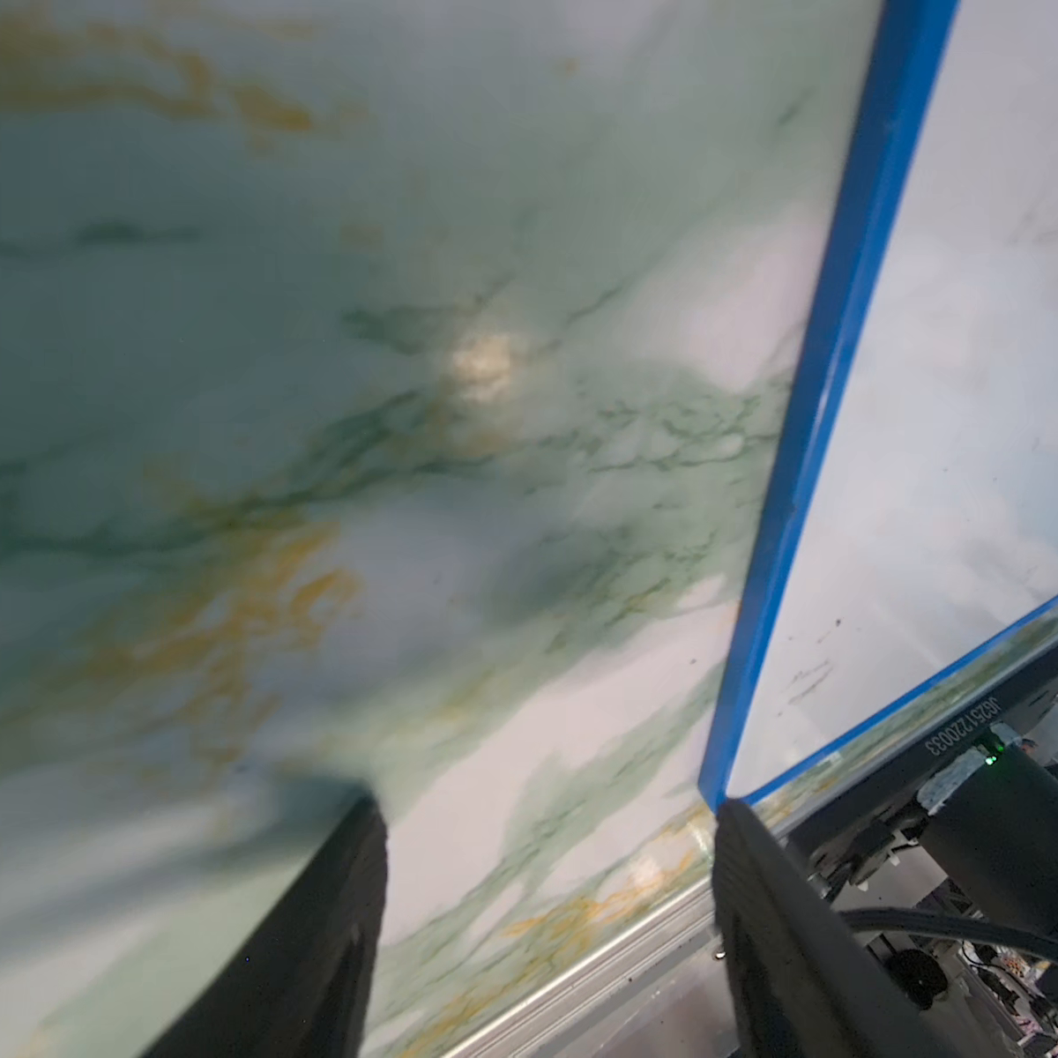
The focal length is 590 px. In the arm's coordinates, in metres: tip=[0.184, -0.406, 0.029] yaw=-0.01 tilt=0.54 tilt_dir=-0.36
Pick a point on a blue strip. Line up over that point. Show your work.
Blue strip: at (847, 251)
Going straight down, the gripper lands at: (505, 770)
Offset right in the picture ~ 0.047 m
Offset up in the picture ~ 0.076 m
Picture right, in the arm's axes = (cos(yaw), sin(yaw)) = (cos(-0.01), sin(-0.01)) = (1.000, -0.010)
Picture up, in the arm's axes = (-sin(yaw), cos(yaw)) = (0.010, 1.000)
Move = offset right * picture right + offset up * picture up = 0.047 * (1.000, -0.010) + 0.076 * (0.010, 1.000) = (0.048, 0.076) m
Goal = tip + move = (0.184, -0.406) + (0.048, 0.076) = (0.232, -0.330) m
Distance to move = sqrt(0.048**2 + 0.076**2) = 0.090 m
Lined up already (within 0.02 m)? 0.090 >= 0.02, so no
